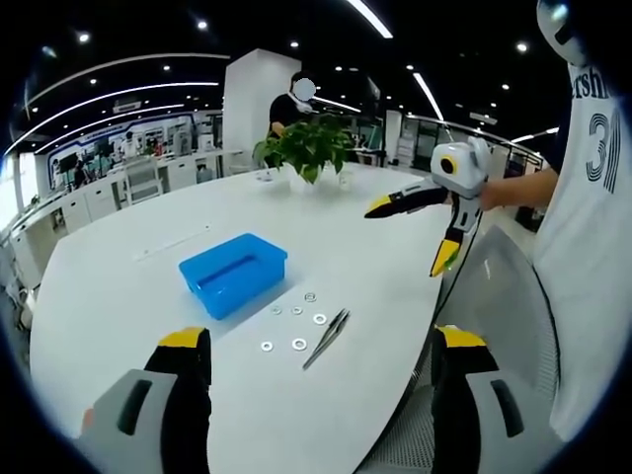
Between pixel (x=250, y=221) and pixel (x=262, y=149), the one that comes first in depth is pixel (x=250, y=221).
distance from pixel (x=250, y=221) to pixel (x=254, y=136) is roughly 275.5 cm
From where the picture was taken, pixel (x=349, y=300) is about 33.7 cm away.
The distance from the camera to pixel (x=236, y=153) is 270.7 cm.
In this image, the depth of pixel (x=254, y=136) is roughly 277.8 cm.
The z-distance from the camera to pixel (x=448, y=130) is 442.5 cm.
